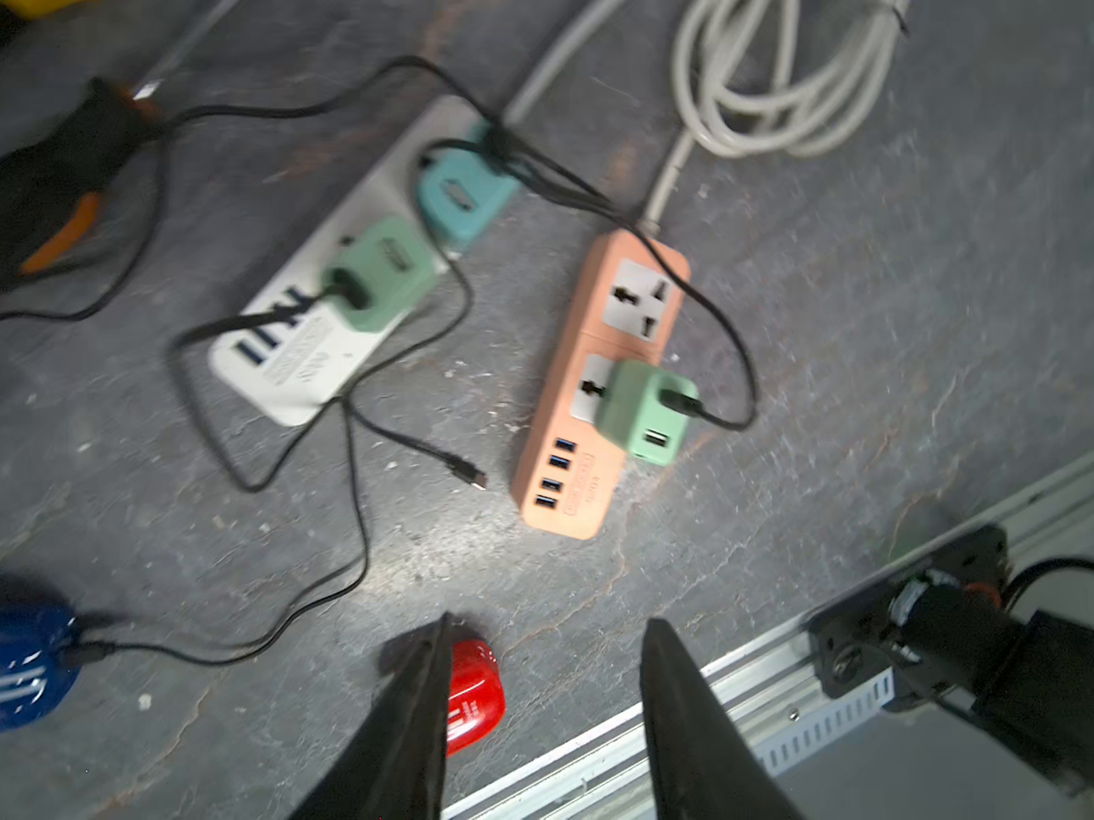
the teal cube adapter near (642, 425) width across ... 44 mm.
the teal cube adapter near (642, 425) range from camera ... 206 mm.
